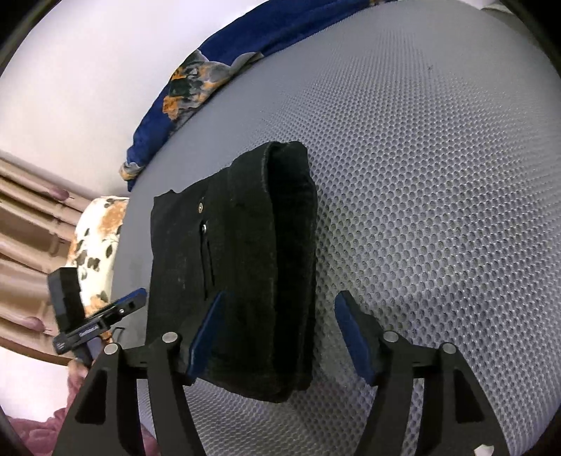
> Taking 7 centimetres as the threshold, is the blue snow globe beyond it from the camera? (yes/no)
I can't find the blue snow globe in this picture.
